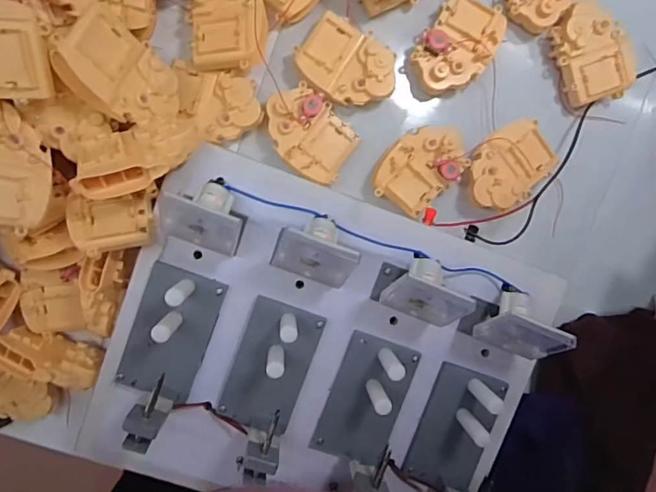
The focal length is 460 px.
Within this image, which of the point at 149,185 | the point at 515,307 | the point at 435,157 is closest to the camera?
the point at 149,185

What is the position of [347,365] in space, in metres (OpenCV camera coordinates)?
(0.019, 0.115, 0.444)

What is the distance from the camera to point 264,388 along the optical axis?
43.9 cm

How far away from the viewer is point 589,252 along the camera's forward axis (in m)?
0.534

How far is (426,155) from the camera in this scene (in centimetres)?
48.1

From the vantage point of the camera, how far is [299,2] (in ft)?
1.494

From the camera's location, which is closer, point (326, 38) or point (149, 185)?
point (149, 185)

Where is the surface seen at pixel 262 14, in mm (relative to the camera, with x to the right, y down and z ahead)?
(-60, -212, 431)

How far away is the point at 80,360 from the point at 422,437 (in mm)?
345

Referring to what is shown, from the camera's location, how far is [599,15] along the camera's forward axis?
0.477 m

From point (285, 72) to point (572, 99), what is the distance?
12.05 inches

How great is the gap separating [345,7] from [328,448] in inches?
17.35

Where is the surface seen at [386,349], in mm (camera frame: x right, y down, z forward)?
(56, 99, 442)

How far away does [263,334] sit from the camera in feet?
1.425

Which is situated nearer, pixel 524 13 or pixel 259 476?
pixel 259 476

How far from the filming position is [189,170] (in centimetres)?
41.9

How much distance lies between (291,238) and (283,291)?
79 mm

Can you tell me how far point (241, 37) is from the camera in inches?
16.90

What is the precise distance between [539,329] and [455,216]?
0.161m

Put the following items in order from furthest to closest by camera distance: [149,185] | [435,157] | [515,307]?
[435,157] → [515,307] → [149,185]

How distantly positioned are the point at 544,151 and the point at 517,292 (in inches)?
6.49

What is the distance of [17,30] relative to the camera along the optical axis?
32.9cm

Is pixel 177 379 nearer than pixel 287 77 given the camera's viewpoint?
Yes
